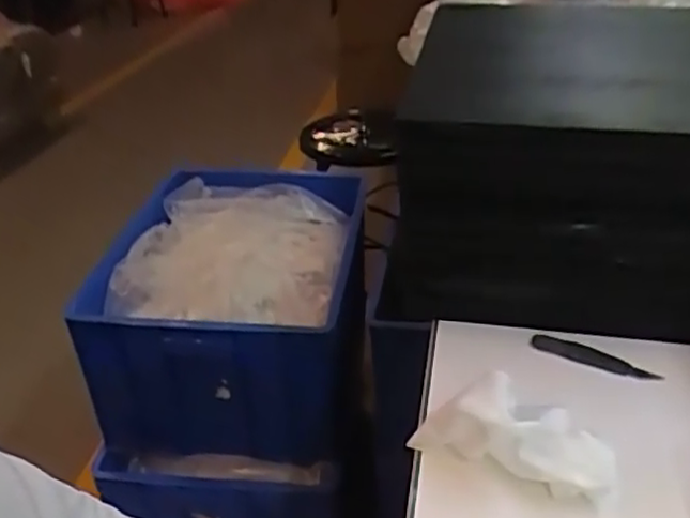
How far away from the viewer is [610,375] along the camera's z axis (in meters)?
0.499

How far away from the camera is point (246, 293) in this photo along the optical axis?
1.183 meters

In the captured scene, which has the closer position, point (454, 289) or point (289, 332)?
point (454, 289)

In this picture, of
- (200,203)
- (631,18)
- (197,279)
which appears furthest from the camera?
(200,203)

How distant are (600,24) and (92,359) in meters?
0.849

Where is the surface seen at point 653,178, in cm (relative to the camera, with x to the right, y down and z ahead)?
(19.2, -5.0, 45.6)

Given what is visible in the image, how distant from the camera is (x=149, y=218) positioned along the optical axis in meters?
1.360

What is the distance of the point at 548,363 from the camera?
1.715 feet

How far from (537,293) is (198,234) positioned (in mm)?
875

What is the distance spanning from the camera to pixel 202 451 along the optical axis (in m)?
1.178

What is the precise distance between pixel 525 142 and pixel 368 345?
659mm

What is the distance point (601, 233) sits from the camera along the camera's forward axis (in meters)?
0.480

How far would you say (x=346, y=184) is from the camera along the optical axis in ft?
4.572

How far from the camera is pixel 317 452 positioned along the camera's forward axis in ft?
3.666

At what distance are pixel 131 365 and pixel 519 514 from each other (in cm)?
81.2

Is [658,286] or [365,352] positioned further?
[365,352]

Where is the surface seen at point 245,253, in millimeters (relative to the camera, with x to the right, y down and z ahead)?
(-170, -10, 1249)

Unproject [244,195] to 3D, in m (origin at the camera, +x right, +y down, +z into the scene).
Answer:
(-0.195, -0.123, 1.417)

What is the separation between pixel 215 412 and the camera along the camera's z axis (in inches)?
44.58

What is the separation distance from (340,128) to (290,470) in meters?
0.865

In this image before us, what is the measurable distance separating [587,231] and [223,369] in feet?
2.319

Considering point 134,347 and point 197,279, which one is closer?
point 134,347

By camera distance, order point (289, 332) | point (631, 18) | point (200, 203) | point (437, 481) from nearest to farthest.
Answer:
1. point (437, 481)
2. point (631, 18)
3. point (289, 332)
4. point (200, 203)
